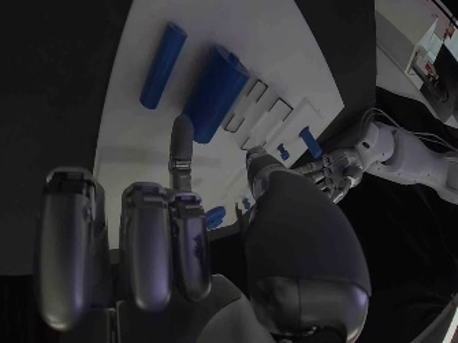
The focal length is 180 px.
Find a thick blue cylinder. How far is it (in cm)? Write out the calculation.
Pixel: (172, 41)
Opposite edges: (145, 107), (178, 26)
Size in the image = sqrt((178 - 145)^2 + (107 - 26)^2) = 87 px
Actual size ≈ 5.0 cm
Depth = focal length * actual size / size in the image = 180 * 5.0 / 87 = 10.3 cm
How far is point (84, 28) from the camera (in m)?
0.08
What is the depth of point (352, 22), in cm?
16.8
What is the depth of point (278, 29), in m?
0.14
